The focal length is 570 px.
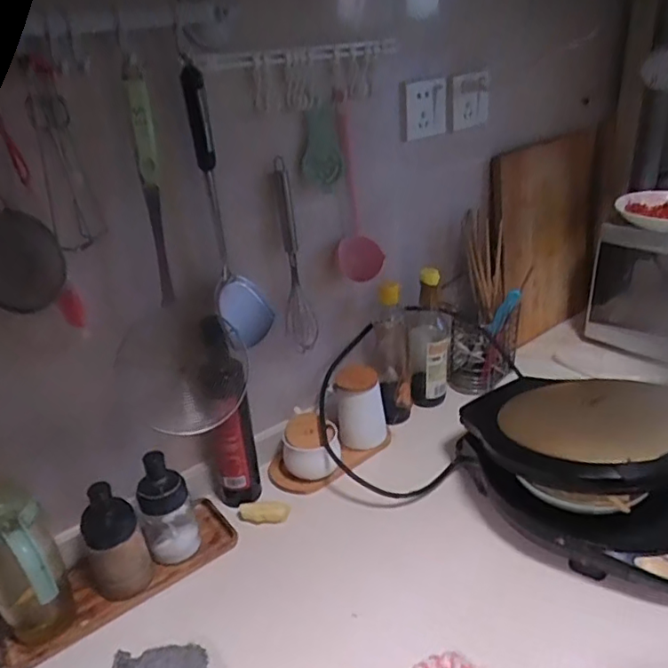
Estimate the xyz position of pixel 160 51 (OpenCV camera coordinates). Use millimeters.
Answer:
(-181, -295, 592)

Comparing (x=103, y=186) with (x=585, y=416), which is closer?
(x=103, y=186)

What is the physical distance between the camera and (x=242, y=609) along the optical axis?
2.209 ft

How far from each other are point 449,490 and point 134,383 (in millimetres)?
453

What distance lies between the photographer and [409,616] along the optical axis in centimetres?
64.9

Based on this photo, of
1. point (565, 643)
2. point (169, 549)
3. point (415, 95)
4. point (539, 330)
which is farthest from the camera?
point (539, 330)

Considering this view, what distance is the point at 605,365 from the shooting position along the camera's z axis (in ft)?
3.58

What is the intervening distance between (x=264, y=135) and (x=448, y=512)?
1.810ft

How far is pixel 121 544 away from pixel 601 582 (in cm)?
56.8

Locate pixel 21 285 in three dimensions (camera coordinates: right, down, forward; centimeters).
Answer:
(-31.0, -4.8, 56.4)

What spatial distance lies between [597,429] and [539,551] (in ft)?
0.55

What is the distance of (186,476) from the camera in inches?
32.63

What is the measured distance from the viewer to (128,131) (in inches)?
23.90

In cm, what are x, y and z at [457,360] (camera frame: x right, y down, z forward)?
(22.6, 4.8, 103.8)

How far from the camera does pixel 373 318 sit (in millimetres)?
892

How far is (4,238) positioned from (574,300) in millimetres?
1081

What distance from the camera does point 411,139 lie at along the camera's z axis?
851 millimetres

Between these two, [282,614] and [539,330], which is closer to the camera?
[282,614]

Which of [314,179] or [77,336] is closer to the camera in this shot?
[77,336]

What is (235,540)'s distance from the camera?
0.76 meters

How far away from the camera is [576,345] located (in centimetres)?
120.7

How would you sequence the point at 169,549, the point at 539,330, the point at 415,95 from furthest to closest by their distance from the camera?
the point at 539,330
the point at 415,95
the point at 169,549

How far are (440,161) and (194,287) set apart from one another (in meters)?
0.46
